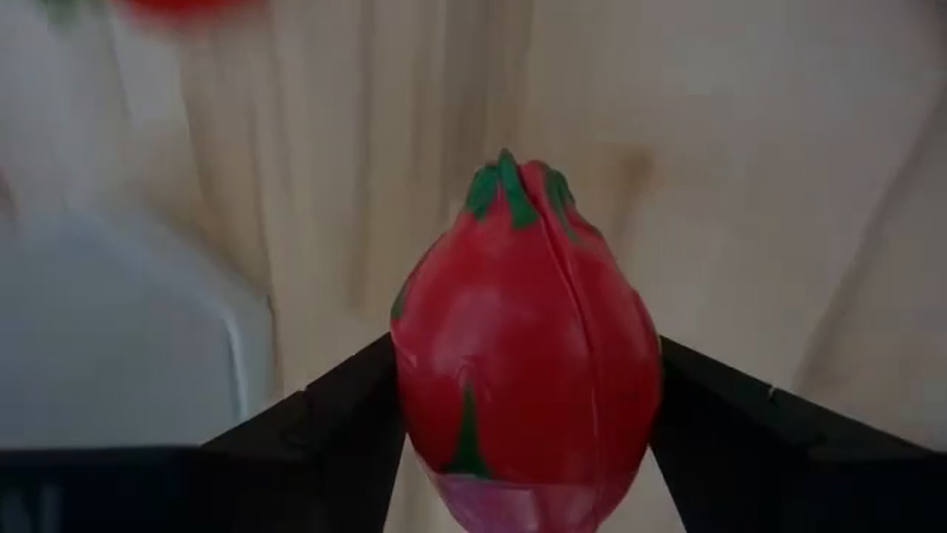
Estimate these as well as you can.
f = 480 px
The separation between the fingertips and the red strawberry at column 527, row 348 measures 4.0 cm.
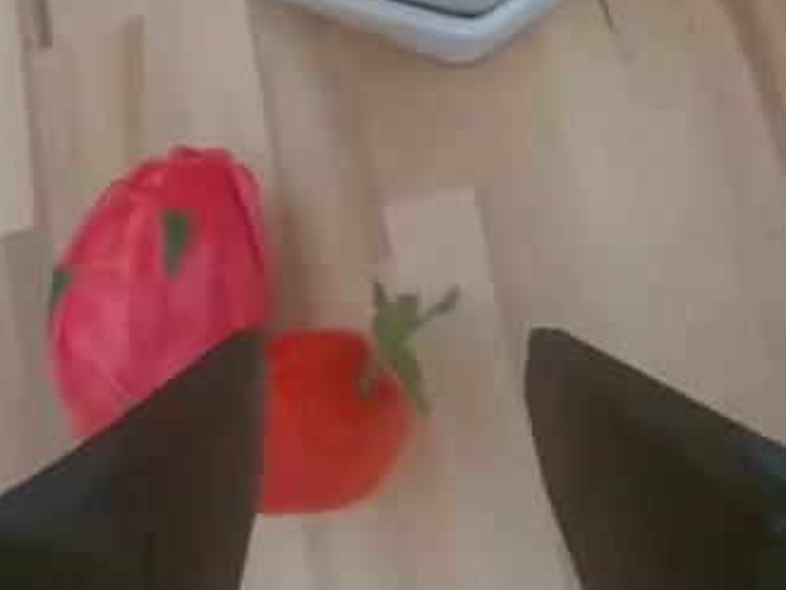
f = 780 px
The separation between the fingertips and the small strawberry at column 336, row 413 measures 5.1 cm.
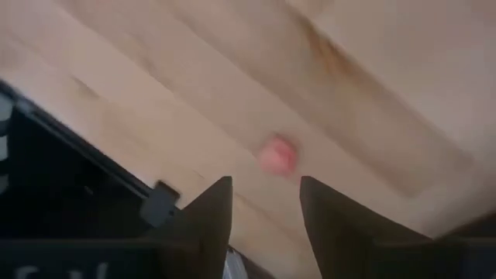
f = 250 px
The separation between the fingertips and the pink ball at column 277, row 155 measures 8.7 cm.
